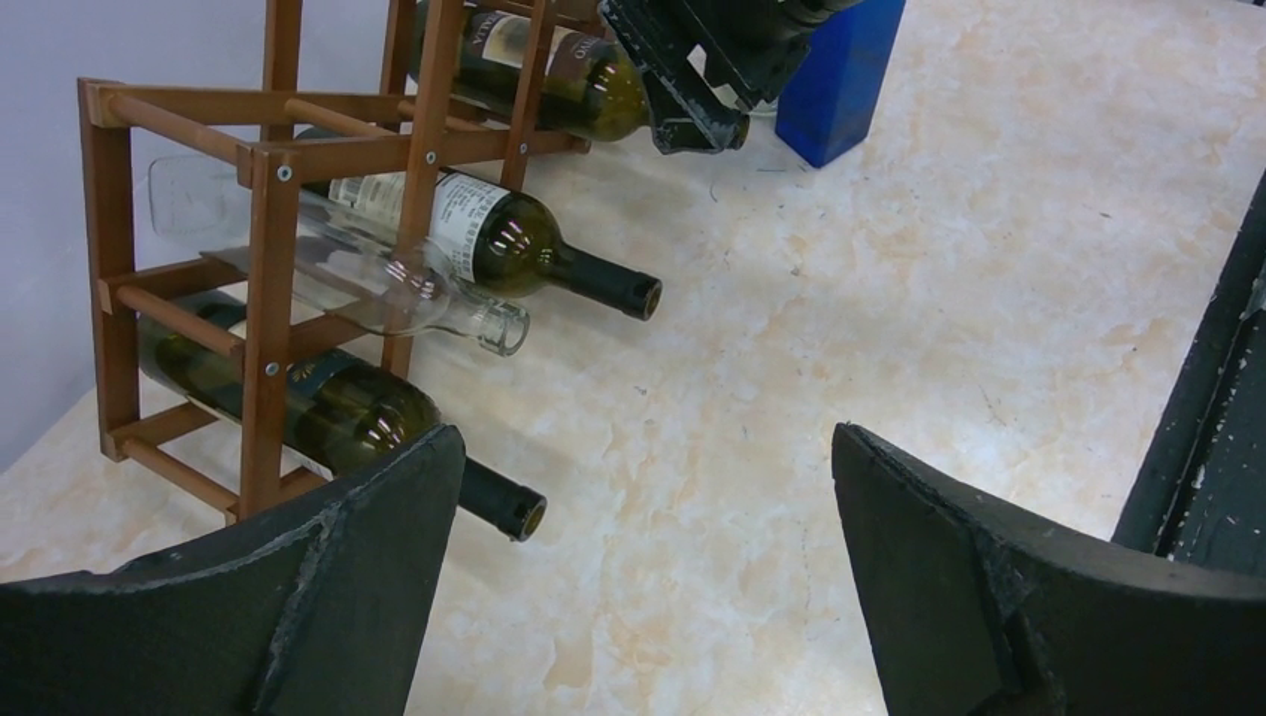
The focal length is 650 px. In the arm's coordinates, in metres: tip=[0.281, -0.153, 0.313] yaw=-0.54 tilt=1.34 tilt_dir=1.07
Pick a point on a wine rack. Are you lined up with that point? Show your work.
Wine rack: at (156, 115)
Going straight down, the gripper lands at: (717, 595)
Gap right in the picture: about -0.252 m
Gap up in the picture: about 0.197 m
Picture right, in the arm's axes = (cos(yaw), sin(yaw)) = (cos(-0.54), sin(-0.54)) = (0.858, -0.514)
Picture up, in the arm's axes = (-sin(yaw), cos(yaw)) = (0.514, 0.858)
Move = gap right * picture right + gap up * picture up = -0.252 * (0.858, -0.514) + 0.197 * (0.514, 0.858) = (-0.115, 0.299) m
Target = tip + move = (0.281, -0.153) + (-0.115, 0.299) = (0.166, 0.146) m
Length of the move = sqrt((-0.115)^2 + 0.299^2) = 0.320 m
Lined up (within 0.02 m)? 0.320 >= 0.02, so no
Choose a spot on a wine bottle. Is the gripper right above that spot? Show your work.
Wine bottle: at (357, 410)
Going straight down, the gripper lands at: (717, 595)
Gap right in the picture: about -0.200 m
Gap up in the picture: about 0.091 m
Picture right, in the arm's axes = (cos(yaw), sin(yaw)) = (cos(-0.54), sin(-0.54)) = (0.858, -0.514)
Picture up, in the arm's axes = (-sin(yaw), cos(yaw)) = (0.514, 0.858)
Move = gap right * picture right + gap up * picture up = -0.200 * (0.858, -0.514) + 0.091 * (0.514, 0.858) = (-0.125, 0.181) m
Target = tip + move = (0.281, -0.153) + (-0.125, 0.181) = (0.156, 0.028) m
Length of the move = sqrt((-0.125)^2 + 0.181^2) = 0.220 m
Lined up (within 0.02 m)? 0.220 >= 0.02, so no
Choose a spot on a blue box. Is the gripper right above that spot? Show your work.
Blue box: at (829, 97)
Going straight down, the gripper lands at: (717, 595)
Gap right in the picture: about 0.106 m
Gap up in the picture: about 0.349 m
Picture right, in the arm's axes = (cos(yaw), sin(yaw)) = (cos(-0.54), sin(-0.54)) = (0.858, -0.514)
Picture up, in the arm's axes = (-sin(yaw), cos(yaw)) = (0.514, 0.858)
Move = gap right * picture right + gap up * picture up = 0.106 * (0.858, -0.514) + 0.349 * (0.514, 0.858) = (0.270, 0.245) m
Target = tip + move = (0.281, -0.153) + (0.270, 0.245) = (0.551, 0.092) m
Length of the move = sqrt(0.270^2 + 0.245^2) = 0.365 m
Lined up (within 0.02 m)? 0.365 >= 0.02, so no
